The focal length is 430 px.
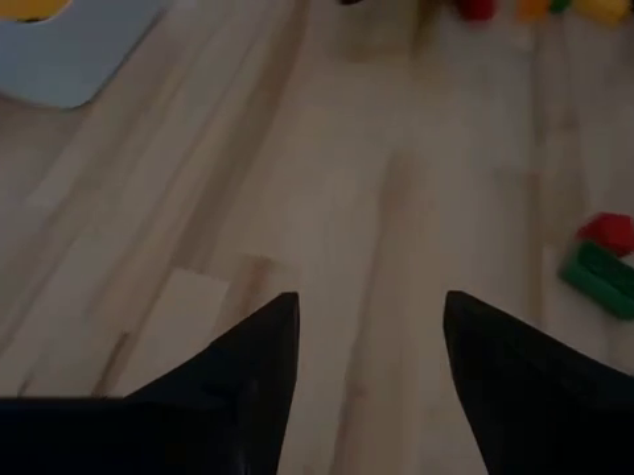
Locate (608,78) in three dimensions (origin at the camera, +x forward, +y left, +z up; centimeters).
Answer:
(48.4, -34.3, 18.7)

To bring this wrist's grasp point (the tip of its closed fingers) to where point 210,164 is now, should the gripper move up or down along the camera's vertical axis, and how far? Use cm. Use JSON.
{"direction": "up", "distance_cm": 7.9}

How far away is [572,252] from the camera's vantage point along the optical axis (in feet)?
1.10

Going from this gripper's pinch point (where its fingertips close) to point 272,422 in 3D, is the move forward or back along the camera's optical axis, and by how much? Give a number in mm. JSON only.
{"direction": "back", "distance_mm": 27}

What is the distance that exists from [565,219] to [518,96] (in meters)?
0.15

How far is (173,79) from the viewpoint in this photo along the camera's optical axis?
0.40 m

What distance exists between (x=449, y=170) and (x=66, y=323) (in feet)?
1.04

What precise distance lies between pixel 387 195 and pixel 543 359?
0.967 ft

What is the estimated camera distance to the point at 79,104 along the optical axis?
0.36 meters

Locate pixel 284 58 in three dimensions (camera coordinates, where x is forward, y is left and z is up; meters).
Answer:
(0.430, 0.032, 0.179)

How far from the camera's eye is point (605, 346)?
30.9 centimetres

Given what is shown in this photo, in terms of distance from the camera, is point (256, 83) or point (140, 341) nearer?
point (140, 341)

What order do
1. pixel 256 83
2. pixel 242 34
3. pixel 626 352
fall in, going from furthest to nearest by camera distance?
1. pixel 242 34
2. pixel 256 83
3. pixel 626 352

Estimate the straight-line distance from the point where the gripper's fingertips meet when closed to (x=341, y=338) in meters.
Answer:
0.19

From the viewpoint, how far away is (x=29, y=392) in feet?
0.83

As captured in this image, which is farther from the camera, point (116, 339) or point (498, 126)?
point (498, 126)

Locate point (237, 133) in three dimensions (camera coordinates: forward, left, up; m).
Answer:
(0.371, 0.068, 0.089)

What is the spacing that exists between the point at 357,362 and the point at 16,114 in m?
0.33

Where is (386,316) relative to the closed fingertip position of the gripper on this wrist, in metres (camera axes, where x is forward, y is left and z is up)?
(0.193, -0.034, -0.036)

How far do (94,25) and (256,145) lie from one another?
153 millimetres

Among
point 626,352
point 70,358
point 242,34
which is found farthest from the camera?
point 242,34

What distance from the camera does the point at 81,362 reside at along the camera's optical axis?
0.27 metres

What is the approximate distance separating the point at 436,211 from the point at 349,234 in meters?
0.08

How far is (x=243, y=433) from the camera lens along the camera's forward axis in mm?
64

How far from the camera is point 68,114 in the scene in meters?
0.36

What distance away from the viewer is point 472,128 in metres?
0.41
